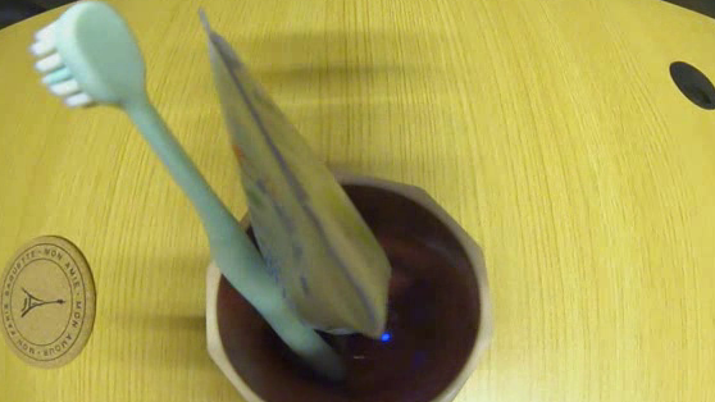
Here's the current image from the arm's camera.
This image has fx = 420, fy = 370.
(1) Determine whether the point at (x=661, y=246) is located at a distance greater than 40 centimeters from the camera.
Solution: No
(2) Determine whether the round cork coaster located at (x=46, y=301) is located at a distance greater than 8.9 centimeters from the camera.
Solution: Yes
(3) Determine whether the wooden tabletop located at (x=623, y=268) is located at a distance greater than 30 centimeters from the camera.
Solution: No
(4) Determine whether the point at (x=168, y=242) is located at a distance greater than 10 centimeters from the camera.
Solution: Yes
